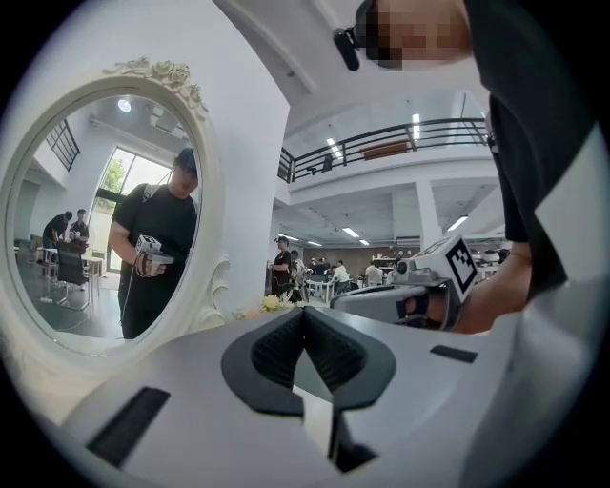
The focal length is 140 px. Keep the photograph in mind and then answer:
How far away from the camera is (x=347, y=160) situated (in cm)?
277.0

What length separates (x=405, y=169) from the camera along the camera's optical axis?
185.0cm

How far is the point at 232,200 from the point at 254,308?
310 mm

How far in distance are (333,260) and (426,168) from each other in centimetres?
395.4

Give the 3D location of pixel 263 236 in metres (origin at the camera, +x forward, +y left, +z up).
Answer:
(0.489, 0.142, 0.018)

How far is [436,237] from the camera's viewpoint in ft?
4.931

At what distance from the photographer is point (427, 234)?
5.171ft

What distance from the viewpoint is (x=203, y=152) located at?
0.867ft

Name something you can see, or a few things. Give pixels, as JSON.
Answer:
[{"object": "mirror", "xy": [95, 219]}]

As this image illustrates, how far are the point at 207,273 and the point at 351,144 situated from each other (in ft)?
11.791

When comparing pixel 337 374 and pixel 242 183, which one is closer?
pixel 337 374

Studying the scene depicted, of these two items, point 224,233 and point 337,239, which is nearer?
point 224,233

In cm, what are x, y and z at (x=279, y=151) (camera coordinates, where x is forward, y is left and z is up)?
(58.4, 11.2, 41.3)

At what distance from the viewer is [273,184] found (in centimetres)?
54.4

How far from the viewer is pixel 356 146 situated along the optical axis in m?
2.633

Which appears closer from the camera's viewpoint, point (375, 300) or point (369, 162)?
point (375, 300)

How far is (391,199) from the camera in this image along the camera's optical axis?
2.706m

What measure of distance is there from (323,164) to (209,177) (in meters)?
3.428
